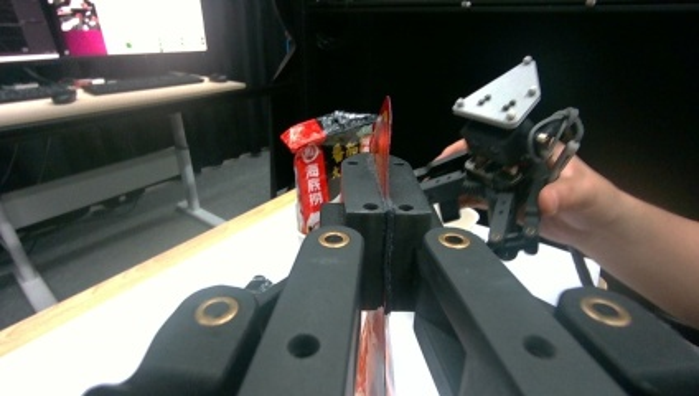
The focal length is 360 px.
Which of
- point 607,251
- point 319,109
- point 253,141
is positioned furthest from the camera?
point 253,141

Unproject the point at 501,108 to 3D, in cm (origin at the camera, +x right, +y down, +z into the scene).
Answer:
(11.2, -6.6, 26.2)

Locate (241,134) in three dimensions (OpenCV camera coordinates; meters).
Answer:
(-0.789, -0.468, 2.619)

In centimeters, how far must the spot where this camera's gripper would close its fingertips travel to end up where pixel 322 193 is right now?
39.4

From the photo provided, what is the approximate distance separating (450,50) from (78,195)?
161.9cm

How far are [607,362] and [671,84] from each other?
1.104 m

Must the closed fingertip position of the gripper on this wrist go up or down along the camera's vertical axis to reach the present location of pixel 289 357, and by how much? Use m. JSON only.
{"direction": "down", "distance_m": 0.027}

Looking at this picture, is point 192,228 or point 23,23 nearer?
point 23,23

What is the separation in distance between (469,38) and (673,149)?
23.98 inches

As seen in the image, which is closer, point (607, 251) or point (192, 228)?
point (607, 251)

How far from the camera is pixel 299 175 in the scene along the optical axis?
0.475 metres

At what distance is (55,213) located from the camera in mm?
1490

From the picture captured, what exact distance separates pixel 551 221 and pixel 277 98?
1.369 m

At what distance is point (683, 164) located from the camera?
863 millimetres

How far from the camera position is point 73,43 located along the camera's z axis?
142.2 cm

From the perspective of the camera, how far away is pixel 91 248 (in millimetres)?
1691

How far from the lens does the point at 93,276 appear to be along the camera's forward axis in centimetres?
151.5

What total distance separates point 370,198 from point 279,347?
2.00 inches

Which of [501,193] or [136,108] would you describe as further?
[136,108]

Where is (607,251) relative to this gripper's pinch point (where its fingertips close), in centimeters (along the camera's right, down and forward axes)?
(23.5, 5.4, 22.2)

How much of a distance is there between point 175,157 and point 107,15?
66.0cm

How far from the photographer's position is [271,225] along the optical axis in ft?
2.067

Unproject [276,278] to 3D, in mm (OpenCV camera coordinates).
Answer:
(-102, 111, 501)

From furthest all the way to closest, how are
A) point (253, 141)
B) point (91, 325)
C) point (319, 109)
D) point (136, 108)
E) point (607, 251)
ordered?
point (253, 141), point (319, 109), point (136, 108), point (91, 325), point (607, 251)

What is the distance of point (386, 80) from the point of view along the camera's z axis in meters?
1.329

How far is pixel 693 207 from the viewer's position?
87.7 cm

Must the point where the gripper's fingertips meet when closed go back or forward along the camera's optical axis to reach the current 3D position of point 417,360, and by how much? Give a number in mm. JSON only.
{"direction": "forward", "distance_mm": 273}
